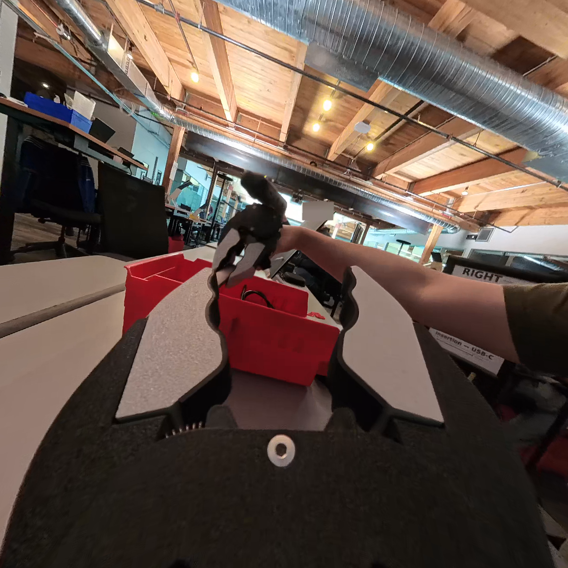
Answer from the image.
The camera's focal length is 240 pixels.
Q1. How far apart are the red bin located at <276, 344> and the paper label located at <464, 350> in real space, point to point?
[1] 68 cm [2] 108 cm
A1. 1

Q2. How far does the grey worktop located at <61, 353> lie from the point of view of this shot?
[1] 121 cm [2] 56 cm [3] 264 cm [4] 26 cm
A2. 4

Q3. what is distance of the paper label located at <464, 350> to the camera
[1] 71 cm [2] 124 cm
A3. 1

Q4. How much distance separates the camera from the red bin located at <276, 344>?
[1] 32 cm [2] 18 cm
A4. 1

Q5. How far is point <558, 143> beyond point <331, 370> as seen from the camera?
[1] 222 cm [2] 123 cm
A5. 1

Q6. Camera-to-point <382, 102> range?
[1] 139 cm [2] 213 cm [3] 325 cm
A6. 3

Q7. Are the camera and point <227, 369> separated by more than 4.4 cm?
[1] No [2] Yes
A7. 2

